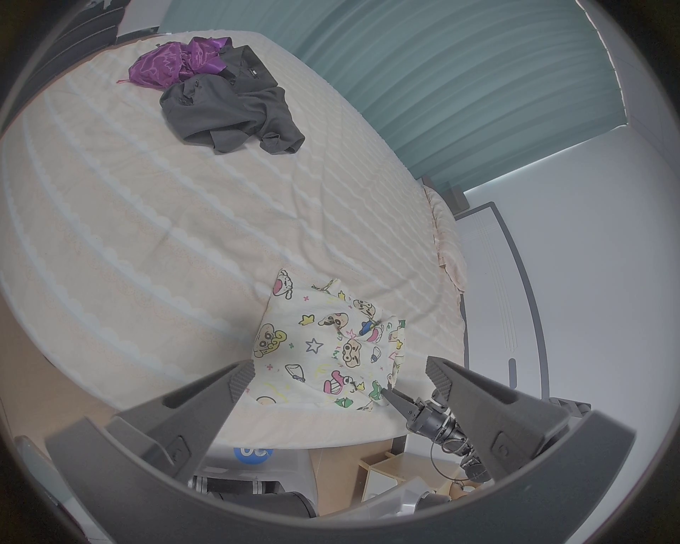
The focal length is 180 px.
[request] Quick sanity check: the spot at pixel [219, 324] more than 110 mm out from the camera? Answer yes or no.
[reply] yes
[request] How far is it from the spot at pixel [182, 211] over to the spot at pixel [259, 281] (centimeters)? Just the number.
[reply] 15.3
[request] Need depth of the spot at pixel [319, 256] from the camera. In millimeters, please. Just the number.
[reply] 355
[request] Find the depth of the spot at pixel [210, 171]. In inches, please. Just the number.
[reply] 9.6
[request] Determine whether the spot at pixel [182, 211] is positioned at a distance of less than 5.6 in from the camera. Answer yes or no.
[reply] no
